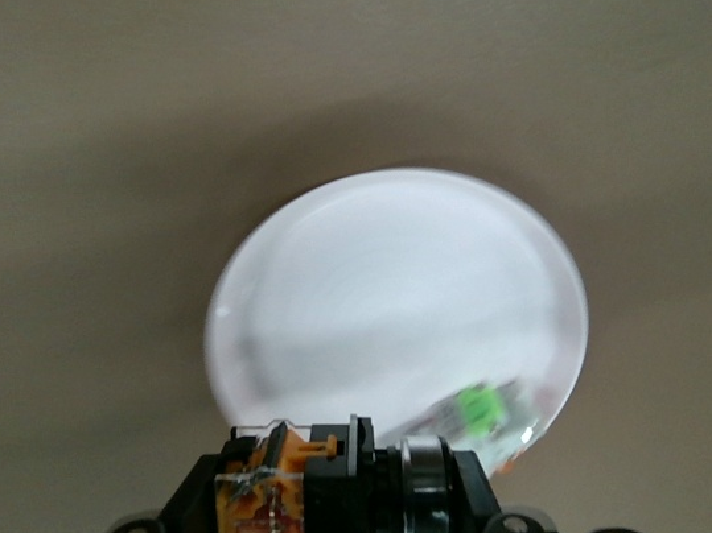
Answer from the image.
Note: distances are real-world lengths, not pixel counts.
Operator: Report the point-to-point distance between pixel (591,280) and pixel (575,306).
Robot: 2.2 cm
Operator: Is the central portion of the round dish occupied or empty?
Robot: Empty
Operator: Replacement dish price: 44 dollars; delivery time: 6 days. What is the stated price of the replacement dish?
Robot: 44 dollars
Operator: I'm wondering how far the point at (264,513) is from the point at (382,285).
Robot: 13.7 cm
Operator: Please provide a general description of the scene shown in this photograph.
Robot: A round white plate rests on a plain brownish surface, with a blurry, clear item bearing a bright green patch near its lower right edge. In the foreground, black mechanical parts and a translucent component with orange elements extend in from the bottom of the image.
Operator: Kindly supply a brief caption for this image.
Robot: Gripper above a round white plate
